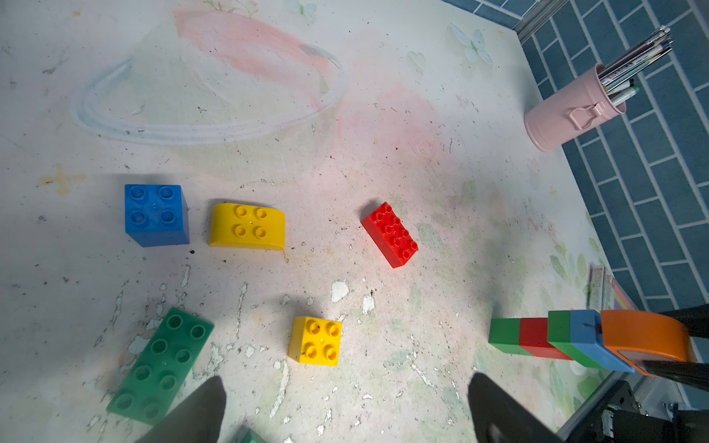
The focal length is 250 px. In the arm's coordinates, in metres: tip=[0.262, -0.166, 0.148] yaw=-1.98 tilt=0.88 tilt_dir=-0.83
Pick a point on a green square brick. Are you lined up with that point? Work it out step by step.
Green square brick: at (559, 317)
Where the gripper would land if it went straight down: (276, 347)
Offset right in the image ≈ 0.269 m
Offset up in the image ≈ 0.024 m
Image right, in the arm's axes = (cos(yaw), sin(yaw)) = (cos(-1.98), sin(-1.98)) = (-0.398, -0.917)
Image up, in the arm's axes = (-sin(yaw), cos(yaw)) = (0.917, -0.398)
Move = offset right * image right + offset up * image up = 0.269 * (-0.398, -0.917) + 0.024 * (0.917, -0.398) = (-0.085, -0.256) m
Target = tip + move = (0.262, -0.166) + (-0.085, -0.256) = (0.177, -0.422) m
Length of the move = sqrt((-0.085)^2 + (-0.256)^2) = 0.270 m
Lined up (within 0.02 m)? 0.270 >= 0.02, so no
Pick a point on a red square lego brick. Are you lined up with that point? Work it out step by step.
Red square lego brick: at (535, 326)
Where the gripper would land if it went straight down: (276, 347)
Offset right in the image ≈ 0.274 m
Offset up in the image ≈ 0.014 m
Image right, in the arm's axes = (cos(yaw), sin(yaw)) = (cos(-1.98), sin(-1.98)) = (-0.398, -0.917)
Image up, in the arm's axes = (-sin(yaw), cos(yaw)) = (0.917, -0.398)
Move = offset right * image right + offset up * image up = 0.274 * (-0.398, -0.917) + 0.014 * (0.917, -0.398) = (-0.096, -0.257) m
Target = tip + move = (0.262, -0.166) + (-0.096, -0.257) = (0.166, -0.423) m
Length of the move = sqrt((-0.096)^2 + (-0.257)^2) = 0.274 m
Lined up (within 0.02 m)? 0.274 >= 0.02, so no
